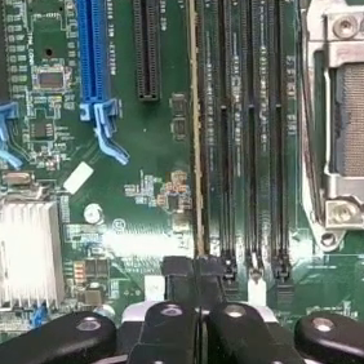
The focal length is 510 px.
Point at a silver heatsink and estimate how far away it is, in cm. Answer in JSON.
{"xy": [6, 252], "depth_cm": 20.3}
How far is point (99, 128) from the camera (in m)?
0.19
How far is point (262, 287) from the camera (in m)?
0.19
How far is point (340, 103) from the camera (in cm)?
19.2
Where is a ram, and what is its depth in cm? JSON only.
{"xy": [194, 72], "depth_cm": 19.3}
